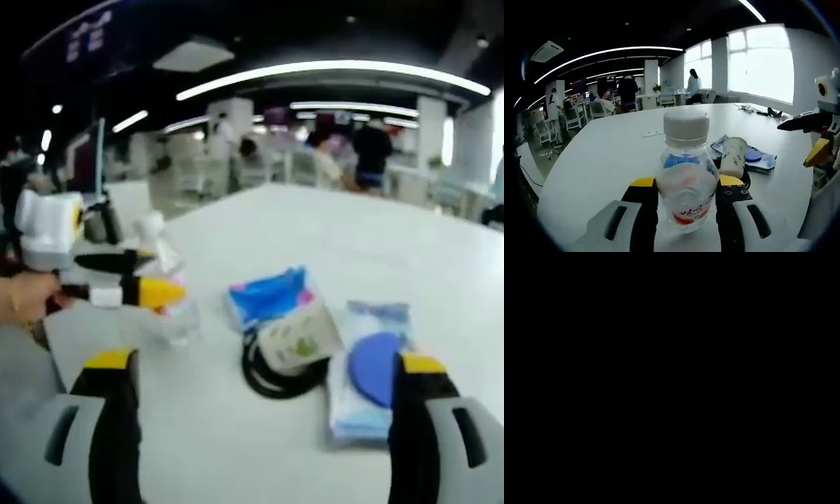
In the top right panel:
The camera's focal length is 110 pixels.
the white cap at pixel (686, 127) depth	0.070 metres
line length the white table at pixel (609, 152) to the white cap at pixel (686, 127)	0.377 metres
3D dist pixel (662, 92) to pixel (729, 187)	3.272 metres
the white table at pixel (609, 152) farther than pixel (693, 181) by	0.247 metres
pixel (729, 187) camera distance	0.077 metres
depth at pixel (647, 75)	4.904 metres
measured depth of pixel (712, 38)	2.474 metres
